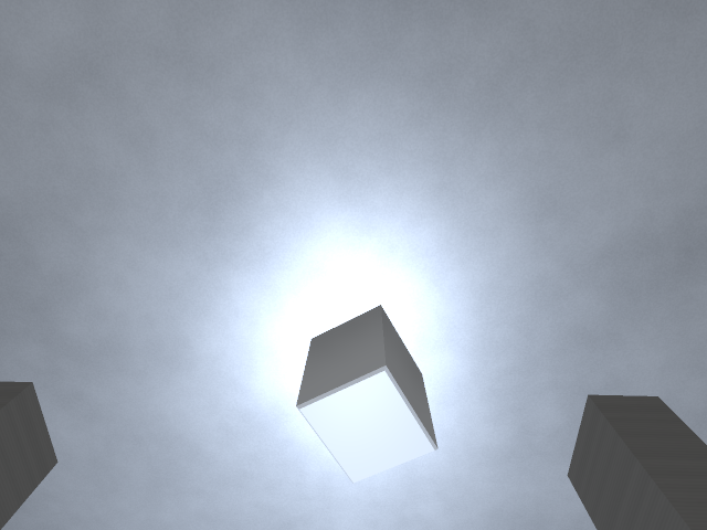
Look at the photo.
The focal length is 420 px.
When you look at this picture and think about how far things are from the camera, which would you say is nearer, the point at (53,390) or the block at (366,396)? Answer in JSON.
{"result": "block at (366,396)"}

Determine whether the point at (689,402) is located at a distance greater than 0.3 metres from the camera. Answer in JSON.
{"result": false}

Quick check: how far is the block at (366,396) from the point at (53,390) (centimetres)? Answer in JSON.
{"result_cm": 15.4}

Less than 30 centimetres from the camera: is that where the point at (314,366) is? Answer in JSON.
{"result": true}

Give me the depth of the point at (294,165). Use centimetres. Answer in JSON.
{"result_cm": 15.6}

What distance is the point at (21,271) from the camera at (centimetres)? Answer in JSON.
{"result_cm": 17.4}

